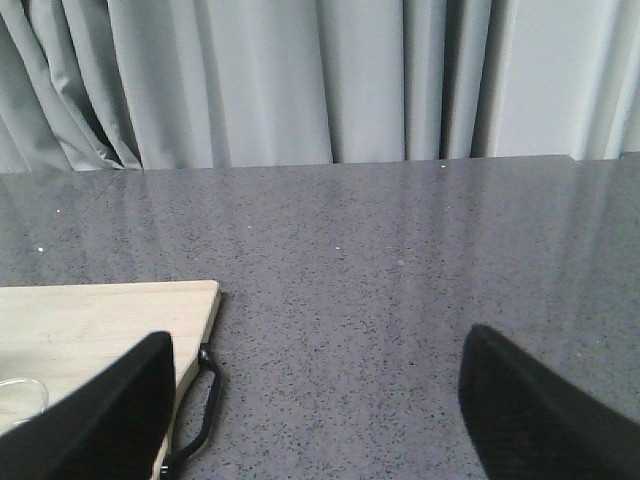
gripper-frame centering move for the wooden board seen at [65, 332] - left 211 mm; down 152 mm
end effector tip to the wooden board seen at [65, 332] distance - 366 mm
